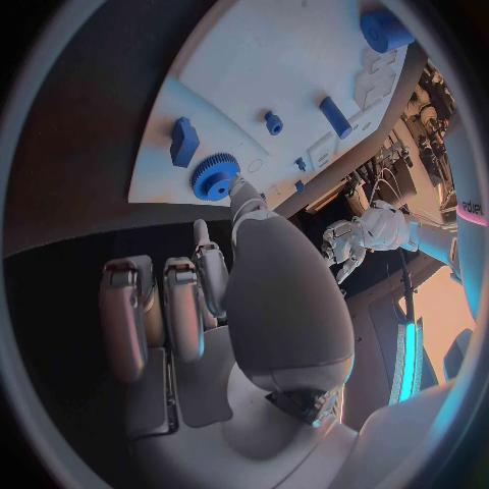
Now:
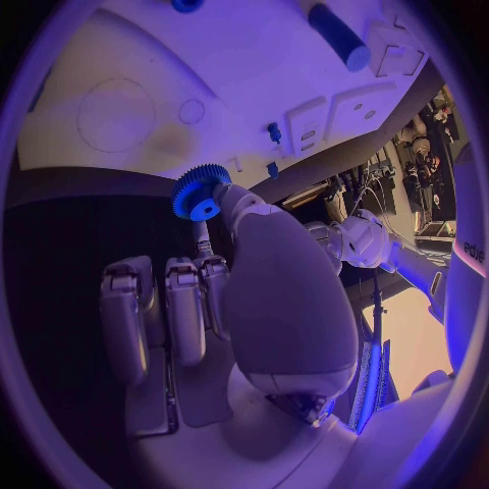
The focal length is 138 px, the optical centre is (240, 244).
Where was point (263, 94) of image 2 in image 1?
[294, 146]
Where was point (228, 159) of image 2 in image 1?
[270, 187]
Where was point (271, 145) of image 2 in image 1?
[298, 170]
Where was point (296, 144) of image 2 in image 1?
[315, 165]
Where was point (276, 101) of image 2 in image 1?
[302, 146]
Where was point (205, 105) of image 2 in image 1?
[263, 160]
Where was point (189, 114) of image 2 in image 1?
[254, 166]
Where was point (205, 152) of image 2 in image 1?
[257, 185]
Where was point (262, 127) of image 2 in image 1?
[293, 162]
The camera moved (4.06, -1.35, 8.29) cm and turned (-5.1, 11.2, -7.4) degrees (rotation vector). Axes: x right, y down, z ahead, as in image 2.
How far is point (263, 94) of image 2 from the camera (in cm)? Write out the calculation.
Match in image 1: (294, 146)
Lens distortion: too large to triangulate
Depth ≈ 9.7 cm
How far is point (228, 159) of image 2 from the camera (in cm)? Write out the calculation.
Match in image 1: (270, 187)
Lens distortion: too large to triangulate
Depth ≈ 19.0 cm
